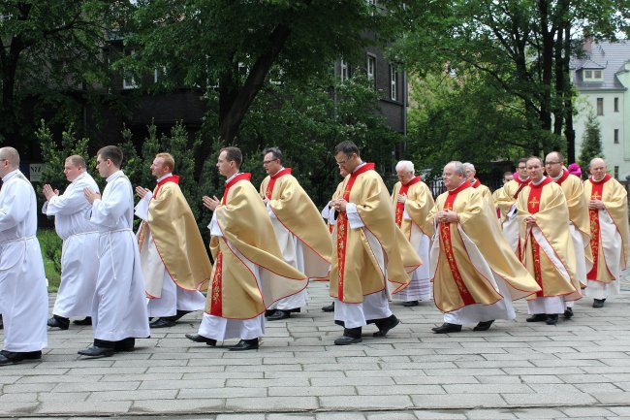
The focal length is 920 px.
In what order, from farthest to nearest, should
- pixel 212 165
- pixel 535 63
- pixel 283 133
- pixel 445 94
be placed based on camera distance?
pixel 445 94 > pixel 535 63 > pixel 283 133 > pixel 212 165

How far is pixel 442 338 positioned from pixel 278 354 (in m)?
1.95

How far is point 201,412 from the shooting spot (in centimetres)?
612

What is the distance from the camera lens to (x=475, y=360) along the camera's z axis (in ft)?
26.6

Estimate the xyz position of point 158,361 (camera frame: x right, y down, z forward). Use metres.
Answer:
(-1.40, 1.35, 8.19)

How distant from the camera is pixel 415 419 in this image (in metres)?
5.91

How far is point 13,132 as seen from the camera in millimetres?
29672

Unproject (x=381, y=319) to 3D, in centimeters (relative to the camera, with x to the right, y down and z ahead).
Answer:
(68, 113, 945)

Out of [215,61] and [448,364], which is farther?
[215,61]

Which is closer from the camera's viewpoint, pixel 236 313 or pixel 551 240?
pixel 236 313

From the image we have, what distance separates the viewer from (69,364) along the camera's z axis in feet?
26.6

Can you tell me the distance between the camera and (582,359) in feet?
26.7

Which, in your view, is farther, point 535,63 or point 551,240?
point 535,63

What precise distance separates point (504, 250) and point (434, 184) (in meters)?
20.9

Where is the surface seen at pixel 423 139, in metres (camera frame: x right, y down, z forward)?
(3.90, -2.55, 33.09)

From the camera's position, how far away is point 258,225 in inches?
347

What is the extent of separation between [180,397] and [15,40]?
25.0m

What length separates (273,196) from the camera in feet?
38.0

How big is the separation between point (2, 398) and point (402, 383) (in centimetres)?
298

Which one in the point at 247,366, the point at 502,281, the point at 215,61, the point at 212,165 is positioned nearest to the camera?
the point at 247,366

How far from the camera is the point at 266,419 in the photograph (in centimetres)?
593

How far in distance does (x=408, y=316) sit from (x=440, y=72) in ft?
67.7

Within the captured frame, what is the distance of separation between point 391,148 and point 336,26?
8344mm
